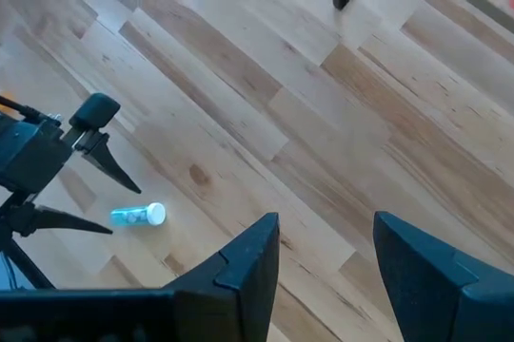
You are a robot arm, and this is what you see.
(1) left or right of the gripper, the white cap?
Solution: left
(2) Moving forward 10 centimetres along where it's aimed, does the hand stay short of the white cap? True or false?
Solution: true
